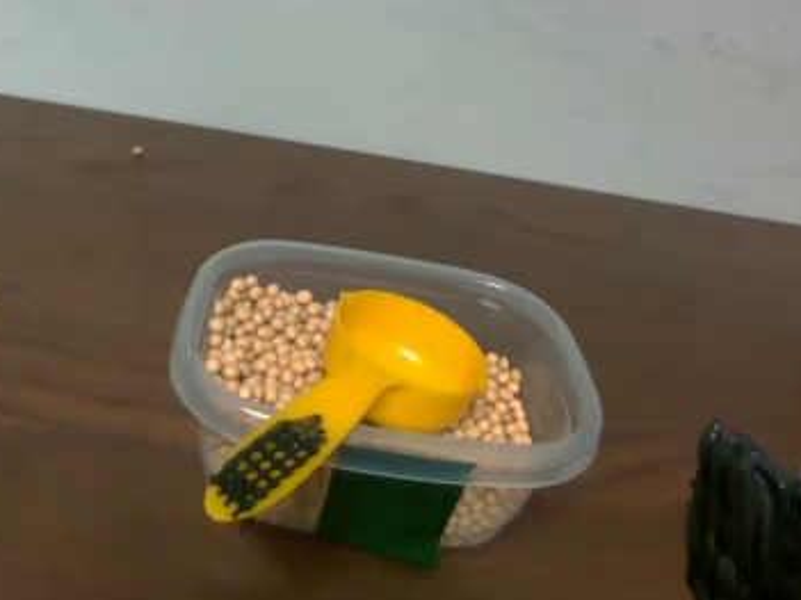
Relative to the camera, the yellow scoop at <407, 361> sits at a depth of 28.8 centimeters.
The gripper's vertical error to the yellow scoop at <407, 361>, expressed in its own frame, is 8.6 centimeters down.
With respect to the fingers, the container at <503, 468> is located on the right.
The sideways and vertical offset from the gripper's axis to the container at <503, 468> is 6.4 centimeters right and 9.2 centimeters down.
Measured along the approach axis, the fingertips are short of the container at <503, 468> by 11.9 centimeters.
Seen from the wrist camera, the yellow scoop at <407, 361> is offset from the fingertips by 3.8 centimeters right.
